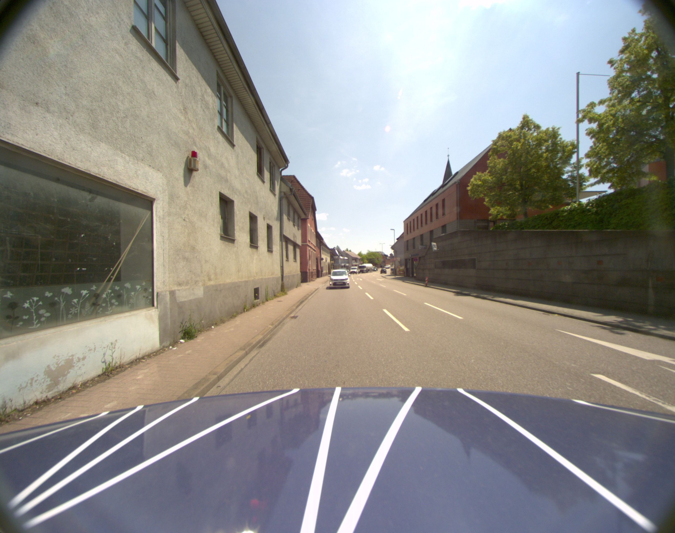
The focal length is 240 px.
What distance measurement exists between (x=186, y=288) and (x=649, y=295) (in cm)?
1222

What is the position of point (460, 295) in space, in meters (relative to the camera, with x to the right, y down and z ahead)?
(7.10, 1.57, 13.90)

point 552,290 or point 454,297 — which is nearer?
point 552,290

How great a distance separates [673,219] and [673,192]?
920 millimetres

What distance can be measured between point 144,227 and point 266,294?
21.4 feet

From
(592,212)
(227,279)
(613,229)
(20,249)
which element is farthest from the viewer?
(592,212)

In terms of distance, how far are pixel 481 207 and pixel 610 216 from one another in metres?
13.0

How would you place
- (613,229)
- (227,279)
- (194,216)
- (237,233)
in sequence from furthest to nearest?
1. (613,229)
2. (237,233)
3. (227,279)
4. (194,216)

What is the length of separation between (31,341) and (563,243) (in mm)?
14112

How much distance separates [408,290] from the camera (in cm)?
1734

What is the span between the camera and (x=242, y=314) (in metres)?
7.59

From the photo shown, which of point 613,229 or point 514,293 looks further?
point 514,293

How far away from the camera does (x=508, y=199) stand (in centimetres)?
1588

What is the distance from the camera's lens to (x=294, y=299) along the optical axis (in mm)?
11822

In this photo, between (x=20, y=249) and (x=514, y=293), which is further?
(x=514, y=293)

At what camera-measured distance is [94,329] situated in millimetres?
3101

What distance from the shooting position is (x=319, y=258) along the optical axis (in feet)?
128

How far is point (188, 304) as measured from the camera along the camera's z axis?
4.92m

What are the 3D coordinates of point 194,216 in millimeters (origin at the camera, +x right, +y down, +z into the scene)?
(-3188, -1154, 5235)

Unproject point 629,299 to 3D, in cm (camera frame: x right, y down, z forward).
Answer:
(890, 92, 726)

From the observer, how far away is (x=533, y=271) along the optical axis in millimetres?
10884

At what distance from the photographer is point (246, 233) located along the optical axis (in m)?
8.15

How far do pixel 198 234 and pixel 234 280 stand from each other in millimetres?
2148
